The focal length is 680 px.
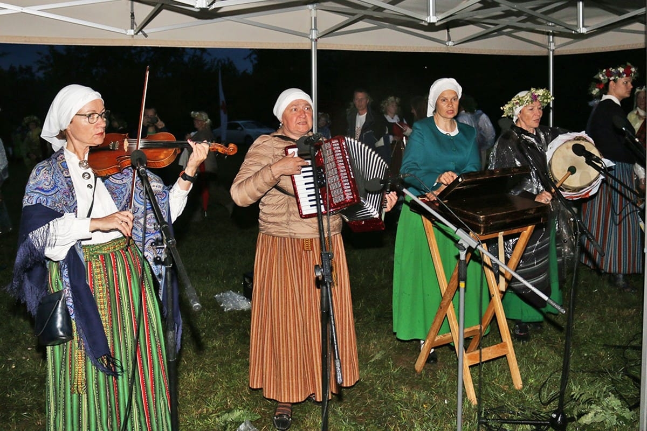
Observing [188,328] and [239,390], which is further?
[188,328]

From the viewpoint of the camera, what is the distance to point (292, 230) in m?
4.04

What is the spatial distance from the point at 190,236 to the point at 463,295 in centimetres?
749

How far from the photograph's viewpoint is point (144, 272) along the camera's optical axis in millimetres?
3422

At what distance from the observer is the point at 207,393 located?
4.74 m

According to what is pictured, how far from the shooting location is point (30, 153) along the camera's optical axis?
13570mm

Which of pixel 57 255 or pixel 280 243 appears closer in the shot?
pixel 57 255

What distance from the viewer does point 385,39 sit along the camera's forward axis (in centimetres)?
779

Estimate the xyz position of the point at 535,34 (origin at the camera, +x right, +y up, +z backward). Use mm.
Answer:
(2678, 2296, -8625)

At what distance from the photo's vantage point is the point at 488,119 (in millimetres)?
10984

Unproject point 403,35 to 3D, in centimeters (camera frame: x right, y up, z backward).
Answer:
(92, 208, -788)

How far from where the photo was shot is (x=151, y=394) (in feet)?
11.3

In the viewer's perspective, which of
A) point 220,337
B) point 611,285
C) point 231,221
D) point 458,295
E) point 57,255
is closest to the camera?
point 57,255

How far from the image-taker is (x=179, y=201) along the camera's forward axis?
139 inches

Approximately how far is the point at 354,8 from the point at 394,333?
3393 mm

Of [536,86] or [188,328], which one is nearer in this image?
[188,328]

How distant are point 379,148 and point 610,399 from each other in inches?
242

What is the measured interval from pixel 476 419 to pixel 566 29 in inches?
216

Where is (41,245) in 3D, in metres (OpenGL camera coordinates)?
(-1.27, -0.14, -3.06)

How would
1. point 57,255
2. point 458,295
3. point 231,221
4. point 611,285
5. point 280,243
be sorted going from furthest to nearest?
point 231,221
point 611,285
point 458,295
point 280,243
point 57,255

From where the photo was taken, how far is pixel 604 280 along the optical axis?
6.97 metres

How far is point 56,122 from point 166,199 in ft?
2.12

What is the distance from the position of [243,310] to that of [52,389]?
3302 mm
